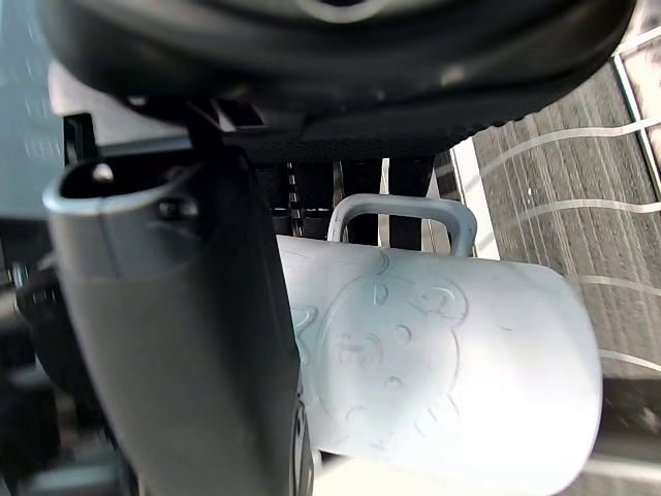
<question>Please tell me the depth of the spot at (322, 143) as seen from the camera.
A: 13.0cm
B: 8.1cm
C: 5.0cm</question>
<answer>B</answer>
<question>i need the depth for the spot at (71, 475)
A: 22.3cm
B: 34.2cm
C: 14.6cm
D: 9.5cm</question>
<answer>C</answer>
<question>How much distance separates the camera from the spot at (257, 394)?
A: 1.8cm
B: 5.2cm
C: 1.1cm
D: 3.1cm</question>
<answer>B</answer>
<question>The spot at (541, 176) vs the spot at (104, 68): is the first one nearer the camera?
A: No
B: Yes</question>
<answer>A</answer>
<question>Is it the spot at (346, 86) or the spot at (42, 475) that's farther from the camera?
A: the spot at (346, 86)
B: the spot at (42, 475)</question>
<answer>B</answer>
